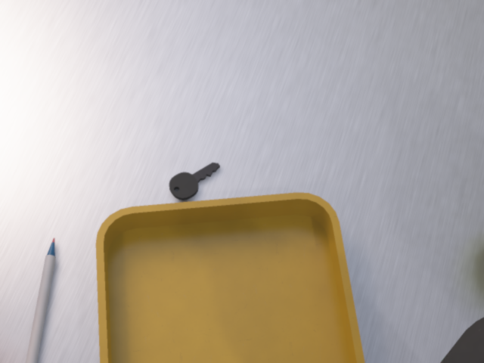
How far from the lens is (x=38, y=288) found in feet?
1.943

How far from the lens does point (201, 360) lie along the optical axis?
56.9 centimetres

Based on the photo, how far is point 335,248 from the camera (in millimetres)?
587

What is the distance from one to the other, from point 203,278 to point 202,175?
0.080 m

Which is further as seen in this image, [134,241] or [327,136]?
[327,136]

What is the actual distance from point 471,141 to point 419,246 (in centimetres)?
10.0

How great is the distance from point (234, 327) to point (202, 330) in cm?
2.2

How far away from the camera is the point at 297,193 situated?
1.973 feet

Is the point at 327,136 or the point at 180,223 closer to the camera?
the point at 180,223

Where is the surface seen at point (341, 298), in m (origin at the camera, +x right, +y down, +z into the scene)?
(0.066, 0.078, 0.581)

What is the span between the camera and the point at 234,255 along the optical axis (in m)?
0.605

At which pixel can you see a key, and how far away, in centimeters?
[190, 181], 63.1 centimeters

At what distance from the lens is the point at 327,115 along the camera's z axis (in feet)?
2.183

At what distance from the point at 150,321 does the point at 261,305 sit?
0.075 meters

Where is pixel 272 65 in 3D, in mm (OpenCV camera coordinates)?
(24, -91, 686)

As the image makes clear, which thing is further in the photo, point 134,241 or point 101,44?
point 101,44

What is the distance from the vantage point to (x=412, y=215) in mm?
627

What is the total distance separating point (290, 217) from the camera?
62.0cm
